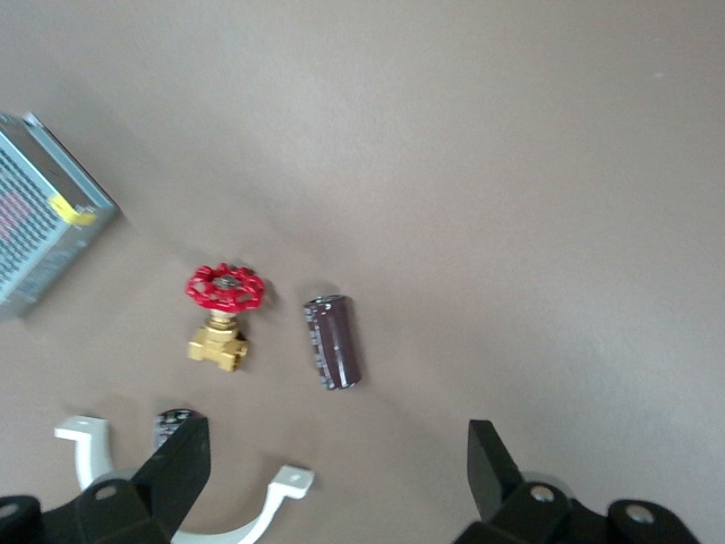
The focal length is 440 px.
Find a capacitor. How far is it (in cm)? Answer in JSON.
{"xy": [333, 342], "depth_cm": 30.0}
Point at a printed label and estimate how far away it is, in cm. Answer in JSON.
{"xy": [11, 215], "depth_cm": 30.4}
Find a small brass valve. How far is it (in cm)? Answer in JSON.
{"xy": [223, 319], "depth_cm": 30.7}
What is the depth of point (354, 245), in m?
0.313
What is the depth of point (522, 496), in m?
0.103
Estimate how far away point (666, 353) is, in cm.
29.8
